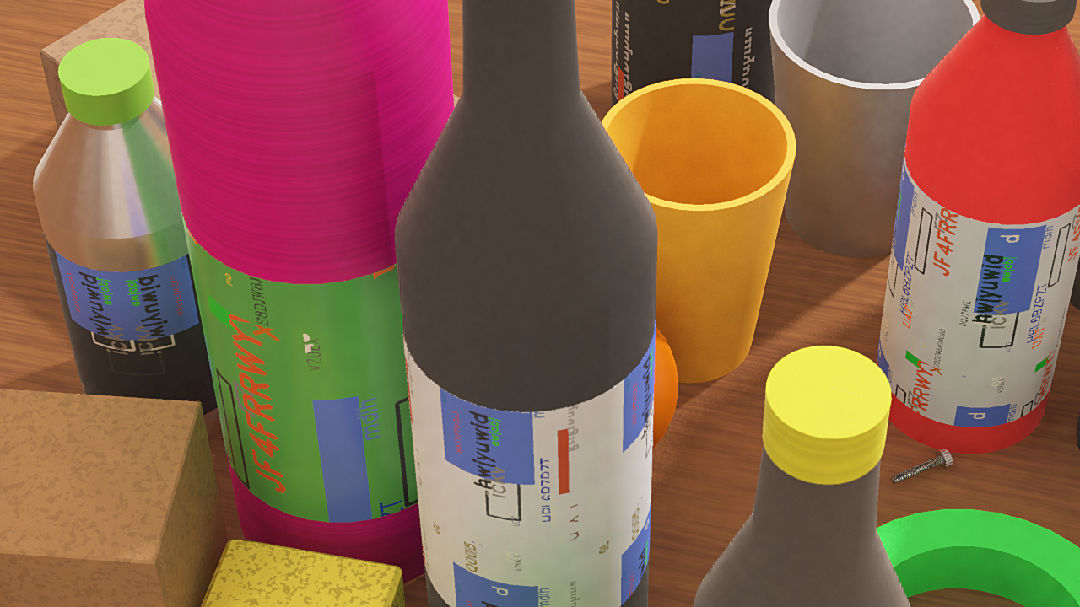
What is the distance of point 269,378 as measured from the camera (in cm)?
70.2

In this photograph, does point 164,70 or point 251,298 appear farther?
point 251,298

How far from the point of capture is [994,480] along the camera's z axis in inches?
31.82

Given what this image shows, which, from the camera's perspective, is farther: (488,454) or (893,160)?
(893,160)

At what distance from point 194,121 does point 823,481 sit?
0.717ft

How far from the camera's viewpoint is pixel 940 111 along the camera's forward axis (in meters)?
0.73

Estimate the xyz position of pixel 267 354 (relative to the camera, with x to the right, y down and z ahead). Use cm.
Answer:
(-8.6, 1.6, 69.4)

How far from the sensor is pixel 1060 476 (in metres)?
0.81

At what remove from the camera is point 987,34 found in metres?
0.71

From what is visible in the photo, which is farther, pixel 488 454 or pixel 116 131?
pixel 116 131

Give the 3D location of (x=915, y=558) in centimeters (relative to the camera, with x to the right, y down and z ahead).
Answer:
(12.9, 8.8, 75.6)

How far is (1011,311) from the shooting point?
763mm

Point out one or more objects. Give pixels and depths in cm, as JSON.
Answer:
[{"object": "cup", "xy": [850, 115], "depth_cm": 82.5}, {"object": "bolt", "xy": [939, 459], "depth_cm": 80.9}]

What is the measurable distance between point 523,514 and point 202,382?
0.605ft

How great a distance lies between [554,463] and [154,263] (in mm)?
182

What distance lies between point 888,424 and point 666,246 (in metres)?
0.12

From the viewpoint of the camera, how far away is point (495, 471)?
25.87 inches

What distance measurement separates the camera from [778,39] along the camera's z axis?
2.731 feet
